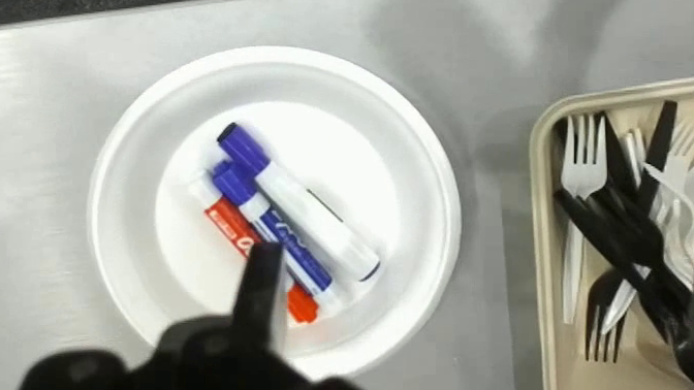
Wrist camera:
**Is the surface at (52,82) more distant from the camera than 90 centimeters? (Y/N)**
N.

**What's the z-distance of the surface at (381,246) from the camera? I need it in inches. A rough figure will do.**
Its depth is about 19 inches.

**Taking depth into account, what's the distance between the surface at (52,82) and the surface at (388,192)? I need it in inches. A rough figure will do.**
They're about 8 inches apart.

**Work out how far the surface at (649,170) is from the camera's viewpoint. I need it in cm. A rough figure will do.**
Roughly 45 centimeters from the viewpoint.

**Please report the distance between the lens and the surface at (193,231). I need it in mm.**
I'd say 479 millimeters.

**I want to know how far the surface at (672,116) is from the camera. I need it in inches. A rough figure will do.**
Looks like 18 inches.

